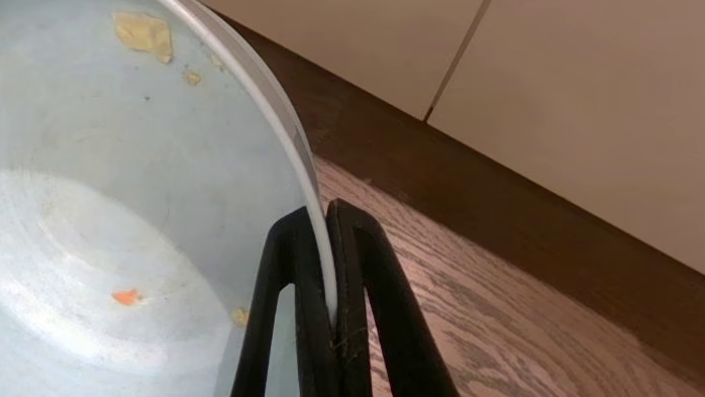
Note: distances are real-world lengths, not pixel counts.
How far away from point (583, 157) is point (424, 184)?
0.219m

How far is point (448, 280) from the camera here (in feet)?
2.347

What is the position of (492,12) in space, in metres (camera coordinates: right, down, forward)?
(0.092, -0.124, 0.464)

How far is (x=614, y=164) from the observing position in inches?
21.46

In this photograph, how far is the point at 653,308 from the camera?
72.8 centimetres

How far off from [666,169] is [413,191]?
0.928 ft

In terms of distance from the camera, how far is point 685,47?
1.335 ft

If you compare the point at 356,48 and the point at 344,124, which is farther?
the point at 344,124

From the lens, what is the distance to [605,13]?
1.359ft

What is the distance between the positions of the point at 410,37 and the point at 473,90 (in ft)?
0.224

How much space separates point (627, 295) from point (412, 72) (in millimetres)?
356

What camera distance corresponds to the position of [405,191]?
0.743m

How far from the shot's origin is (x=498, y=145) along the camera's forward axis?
2.014ft

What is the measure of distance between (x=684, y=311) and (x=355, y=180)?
0.379 meters

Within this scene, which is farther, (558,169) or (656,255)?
(656,255)

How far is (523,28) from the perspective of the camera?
46.2 centimetres

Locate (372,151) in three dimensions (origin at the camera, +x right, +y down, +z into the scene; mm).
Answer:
(19, -52, 756)

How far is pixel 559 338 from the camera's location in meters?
0.705

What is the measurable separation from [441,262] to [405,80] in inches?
8.70

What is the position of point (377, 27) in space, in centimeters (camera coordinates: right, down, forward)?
(1.7, -13.8, 54.8)
